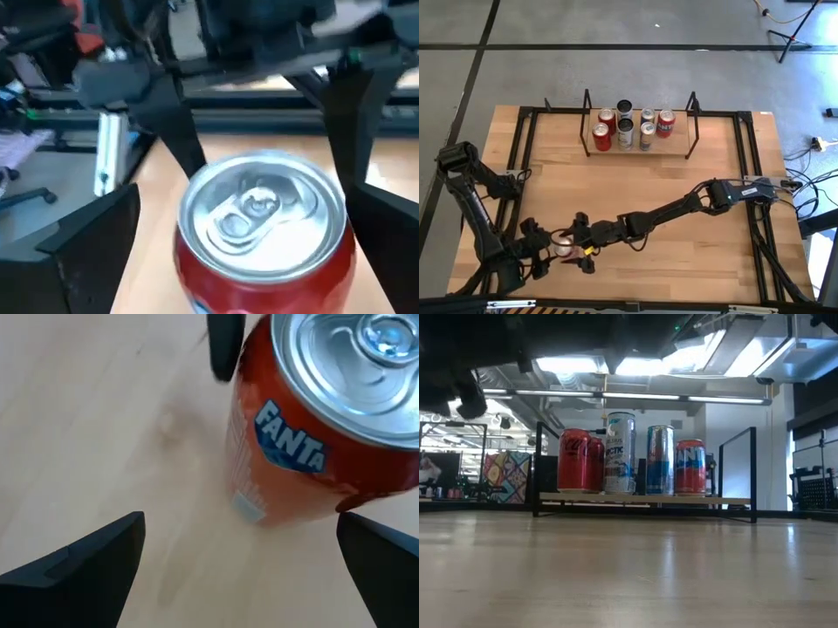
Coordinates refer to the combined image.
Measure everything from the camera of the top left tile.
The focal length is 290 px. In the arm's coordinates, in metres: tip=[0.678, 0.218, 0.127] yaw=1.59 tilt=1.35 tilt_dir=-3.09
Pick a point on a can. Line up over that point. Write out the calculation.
Can: pixel (262, 233)
Spot straight below the gripper: (242, 200)
Error right in the image: about 0.006 m
Error up in the image: about -0.014 m
Image right, in the arm's axes = (cos(yaw), sin(yaw)) = (cos(1.59), sin(1.59)) = (-0.019, 1.000)
Image up, in the arm's axes = (-sin(yaw), cos(yaw)) = (-1.000, -0.019)
Move = error right * image right + error up * image up = 0.006 * (-0.019, 1.000) + (-0.014) * (-1.000, -0.019) = (0.014, 0.006) m
Goal = tip + move = (0.678, 0.218) + (0.014, 0.006) = (0.692, 0.224) m
Length of the move = sqrt(0.014^2 + 0.006^2) = 0.015 m
Lined up already (within 0.02 m)? 0.015 < 0.02, so yes
